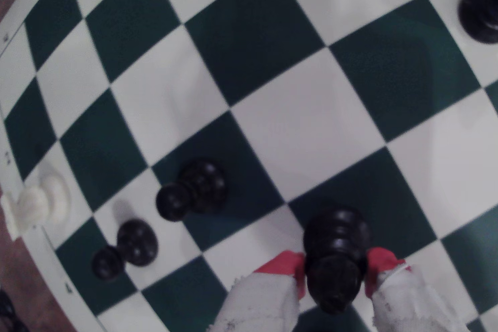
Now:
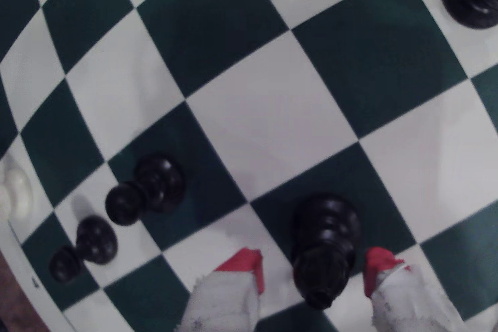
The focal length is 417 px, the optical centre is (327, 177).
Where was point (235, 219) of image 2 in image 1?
[273, 220]
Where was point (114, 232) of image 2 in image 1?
[155, 234]
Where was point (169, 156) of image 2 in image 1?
[212, 160]
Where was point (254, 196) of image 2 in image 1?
[292, 197]
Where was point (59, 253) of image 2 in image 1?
[101, 252]
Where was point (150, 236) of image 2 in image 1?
[191, 237]
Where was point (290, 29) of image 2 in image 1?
[327, 46]
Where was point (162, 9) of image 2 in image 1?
[207, 25]
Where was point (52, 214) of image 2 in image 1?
[91, 218]
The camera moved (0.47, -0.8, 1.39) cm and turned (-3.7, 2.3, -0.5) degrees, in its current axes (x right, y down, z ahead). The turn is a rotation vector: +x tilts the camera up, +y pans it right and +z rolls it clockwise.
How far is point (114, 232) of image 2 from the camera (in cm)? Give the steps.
Match in image 1: (155, 234)
Lens distortion: too large to triangulate
Depth by eye ~ 12.8 cm
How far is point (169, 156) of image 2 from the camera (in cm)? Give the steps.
Match in image 1: (212, 160)
Lens distortion: too large to triangulate
Depth by eye ~ 11.9 cm
